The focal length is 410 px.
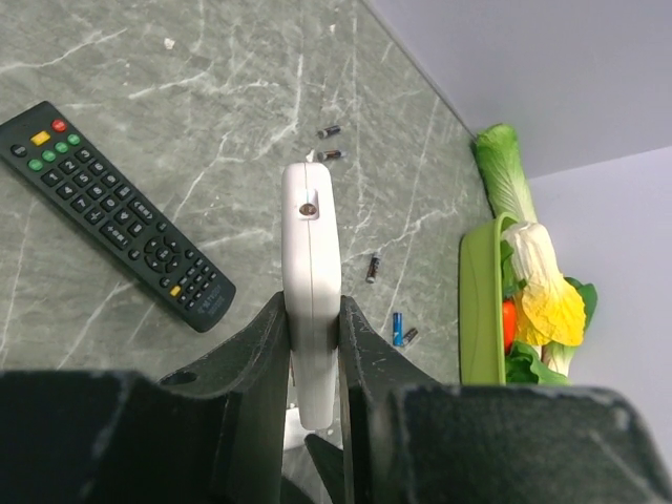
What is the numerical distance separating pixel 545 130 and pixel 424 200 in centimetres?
36.9

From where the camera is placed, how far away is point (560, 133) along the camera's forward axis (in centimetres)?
82.1

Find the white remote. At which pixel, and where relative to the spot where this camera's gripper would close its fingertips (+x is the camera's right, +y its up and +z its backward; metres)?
[310, 225], offset (-0.001, 0.026, 0.029)

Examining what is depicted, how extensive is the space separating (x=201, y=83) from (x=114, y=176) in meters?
0.135

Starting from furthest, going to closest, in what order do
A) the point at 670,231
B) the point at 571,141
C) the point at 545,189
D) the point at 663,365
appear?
the point at 545,189, the point at 571,141, the point at 670,231, the point at 663,365

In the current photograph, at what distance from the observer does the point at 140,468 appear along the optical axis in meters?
0.030

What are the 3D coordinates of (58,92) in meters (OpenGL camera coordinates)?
(-0.189, 0.111, -0.278)

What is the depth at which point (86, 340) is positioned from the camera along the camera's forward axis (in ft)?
0.890

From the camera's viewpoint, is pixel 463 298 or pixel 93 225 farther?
pixel 463 298

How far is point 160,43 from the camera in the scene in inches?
13.40

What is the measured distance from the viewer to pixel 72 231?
27.4 centimetres

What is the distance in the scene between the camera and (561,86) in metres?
0.716

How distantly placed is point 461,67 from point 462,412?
792 millimetres

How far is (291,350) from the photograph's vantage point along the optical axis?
9.3cm

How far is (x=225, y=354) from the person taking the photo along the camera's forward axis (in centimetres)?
8.9

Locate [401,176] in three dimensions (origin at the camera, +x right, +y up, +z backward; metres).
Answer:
(0.099, 0.115, -0.606)

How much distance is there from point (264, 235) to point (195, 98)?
0.136m

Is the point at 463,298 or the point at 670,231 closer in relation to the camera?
the point at 463,298
